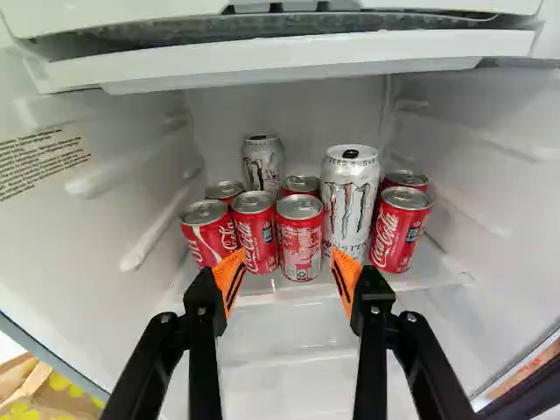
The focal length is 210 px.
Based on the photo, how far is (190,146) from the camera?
0.378 meters

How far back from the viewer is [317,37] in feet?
0.423

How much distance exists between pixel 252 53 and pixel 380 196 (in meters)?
0.197

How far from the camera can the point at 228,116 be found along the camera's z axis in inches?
16.02

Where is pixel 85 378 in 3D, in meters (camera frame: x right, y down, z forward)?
(-0.176, 0.137, 0.171)

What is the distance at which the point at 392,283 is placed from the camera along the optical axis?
10.14 inches

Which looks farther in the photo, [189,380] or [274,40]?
[274,40]

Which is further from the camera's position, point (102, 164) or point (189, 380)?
point (102, 164)

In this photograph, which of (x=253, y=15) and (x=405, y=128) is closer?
(x=253, y=15)

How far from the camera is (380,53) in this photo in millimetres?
137

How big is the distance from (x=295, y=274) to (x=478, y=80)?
305mm

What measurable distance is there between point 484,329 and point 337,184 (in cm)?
25.5

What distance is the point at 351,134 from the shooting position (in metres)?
0.447

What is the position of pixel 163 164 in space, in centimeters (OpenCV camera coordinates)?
(-17.3, -7.7, 28.6)

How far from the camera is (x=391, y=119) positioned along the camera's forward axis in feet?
1.356

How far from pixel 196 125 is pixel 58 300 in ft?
1.164

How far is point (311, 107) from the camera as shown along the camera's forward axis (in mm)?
414

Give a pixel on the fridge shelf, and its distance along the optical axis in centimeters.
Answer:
[438, 274], 27.0 centimeters
